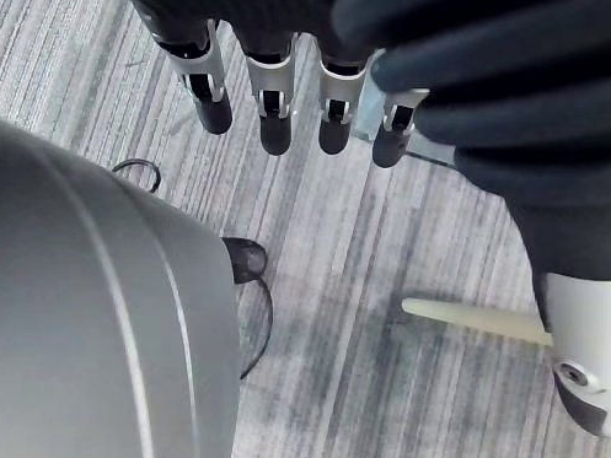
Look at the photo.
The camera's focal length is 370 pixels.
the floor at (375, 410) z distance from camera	20.9 in
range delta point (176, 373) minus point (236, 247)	-17.0 in
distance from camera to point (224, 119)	7.6 in
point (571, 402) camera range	3.3 in
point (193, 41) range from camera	5.0 in
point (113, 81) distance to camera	22.9 in
